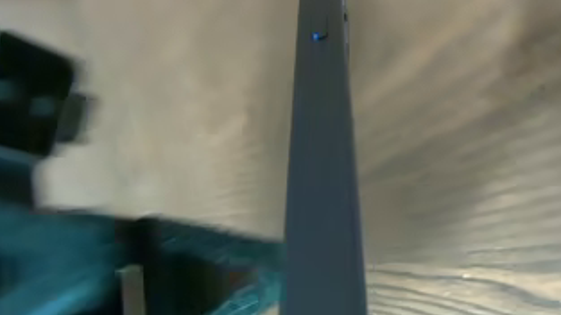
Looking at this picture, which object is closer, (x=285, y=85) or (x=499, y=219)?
(x=499, y=219)

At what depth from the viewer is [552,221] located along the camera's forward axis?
23.5cm

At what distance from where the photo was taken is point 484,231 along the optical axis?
0.270 metres

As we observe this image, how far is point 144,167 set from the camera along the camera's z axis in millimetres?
752

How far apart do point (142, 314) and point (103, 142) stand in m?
0.699

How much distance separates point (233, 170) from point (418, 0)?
0.893ft

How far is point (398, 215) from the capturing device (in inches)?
12.78

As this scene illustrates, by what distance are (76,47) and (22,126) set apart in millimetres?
716

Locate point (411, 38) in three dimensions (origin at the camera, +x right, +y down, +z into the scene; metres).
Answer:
(0.066, -0.060, 0.287)

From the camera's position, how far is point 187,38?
0.540 m

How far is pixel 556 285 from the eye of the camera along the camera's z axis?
0.239 m

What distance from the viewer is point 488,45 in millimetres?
246

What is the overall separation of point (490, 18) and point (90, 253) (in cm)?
19.1

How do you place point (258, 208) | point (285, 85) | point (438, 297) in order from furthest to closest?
point (258, 208) → point (285, 85) → point (438, 297)

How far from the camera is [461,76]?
0.263 m

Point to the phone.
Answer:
[323,147]

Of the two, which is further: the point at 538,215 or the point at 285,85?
the point at 285,85

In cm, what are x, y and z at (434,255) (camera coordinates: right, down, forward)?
(8.3, 5.2, 30.5)
